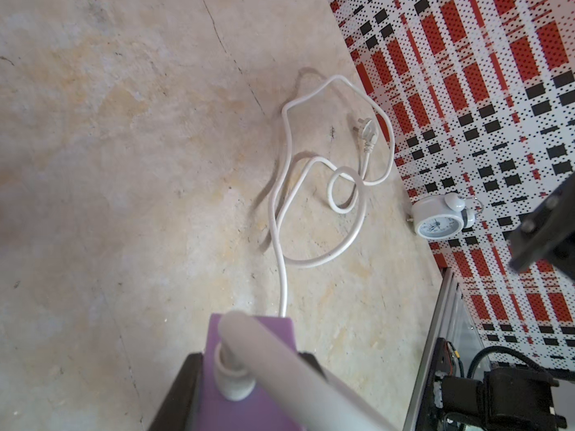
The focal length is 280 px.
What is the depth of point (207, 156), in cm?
28.1
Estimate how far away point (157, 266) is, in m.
0.225
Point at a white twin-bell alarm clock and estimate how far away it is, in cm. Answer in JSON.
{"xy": [442, 216], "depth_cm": 51.8}
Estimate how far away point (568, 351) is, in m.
0.606
